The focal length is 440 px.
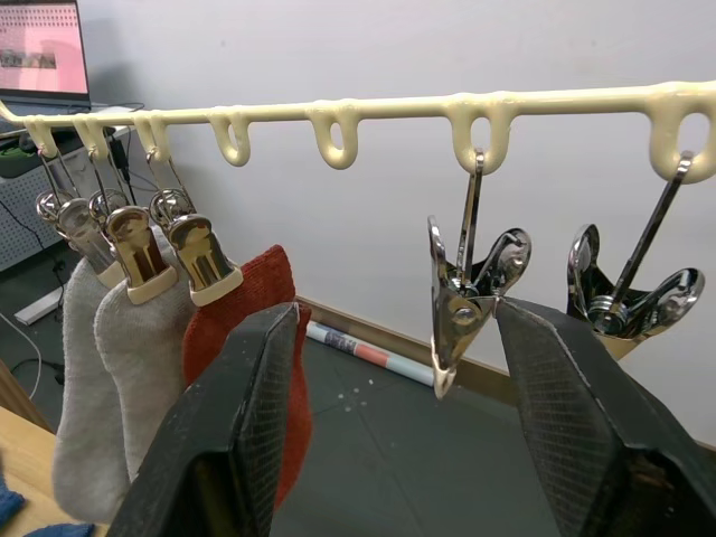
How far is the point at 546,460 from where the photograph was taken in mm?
78

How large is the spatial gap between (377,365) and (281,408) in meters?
1.14

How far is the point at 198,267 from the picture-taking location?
0.556 feet

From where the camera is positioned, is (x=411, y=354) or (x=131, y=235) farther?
(x=411, y=354)

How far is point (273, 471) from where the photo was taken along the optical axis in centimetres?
7.4

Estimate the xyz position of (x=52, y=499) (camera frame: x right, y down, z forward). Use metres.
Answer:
(-0.203, 0.153, 0.284)

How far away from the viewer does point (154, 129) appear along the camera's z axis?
16.6cm

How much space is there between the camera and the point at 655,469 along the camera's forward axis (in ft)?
0.19

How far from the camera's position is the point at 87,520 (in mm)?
229

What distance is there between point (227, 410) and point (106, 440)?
202 mm

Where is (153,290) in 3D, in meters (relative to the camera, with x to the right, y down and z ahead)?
(-0.084, 0.009, 0.178)

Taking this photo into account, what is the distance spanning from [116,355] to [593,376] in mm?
177

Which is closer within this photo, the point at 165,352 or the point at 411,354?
the point at 165,352

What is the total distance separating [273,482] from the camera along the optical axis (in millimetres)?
74

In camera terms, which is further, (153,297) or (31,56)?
(31,56)

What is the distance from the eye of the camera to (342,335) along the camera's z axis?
124.0 cm
